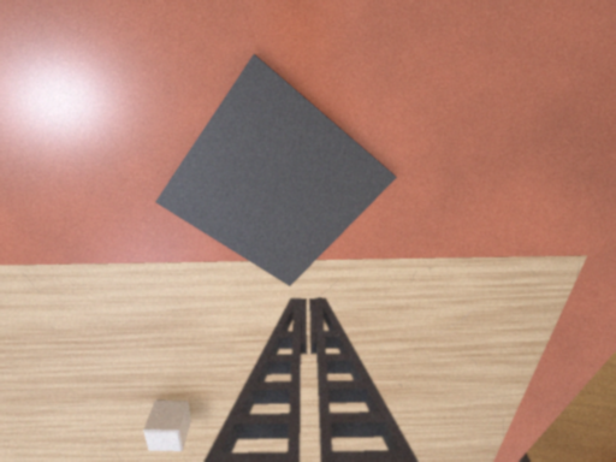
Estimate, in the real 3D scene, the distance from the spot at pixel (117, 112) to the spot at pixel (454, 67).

About 18.7cm

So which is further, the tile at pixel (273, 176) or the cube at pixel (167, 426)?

The cube

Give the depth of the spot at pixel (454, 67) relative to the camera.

About 18.8cm

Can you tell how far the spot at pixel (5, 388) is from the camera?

About 30.2cm

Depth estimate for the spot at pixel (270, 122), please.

About 19.5cm

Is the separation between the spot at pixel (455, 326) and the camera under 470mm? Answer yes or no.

Yes

